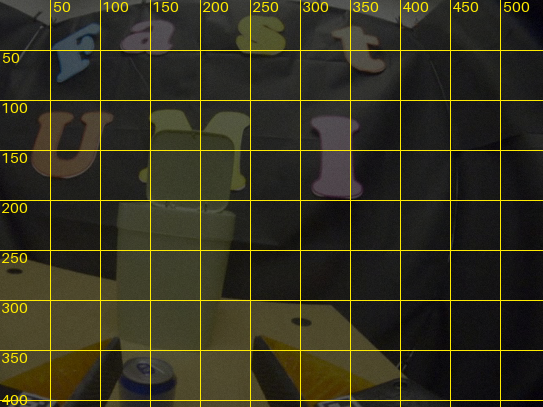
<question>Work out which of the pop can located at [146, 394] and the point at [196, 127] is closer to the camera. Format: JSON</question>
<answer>{"answer": "pop can located at [146, 394]"}</answer>
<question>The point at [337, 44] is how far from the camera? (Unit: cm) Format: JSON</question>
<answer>{"answer_cm": 88.3}</answer>
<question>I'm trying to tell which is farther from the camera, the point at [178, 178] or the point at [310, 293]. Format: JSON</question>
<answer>{"answer": "point at [310, 293]"}</answer>
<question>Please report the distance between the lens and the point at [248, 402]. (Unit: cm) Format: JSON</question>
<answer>{"answer_cm": 29.9}</answer>
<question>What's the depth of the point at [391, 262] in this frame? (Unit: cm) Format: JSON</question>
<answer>{"answer_cm": 81.9}</answer>
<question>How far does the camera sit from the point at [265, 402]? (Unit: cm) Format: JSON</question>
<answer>{"answer_cm": 30.5}</answer>
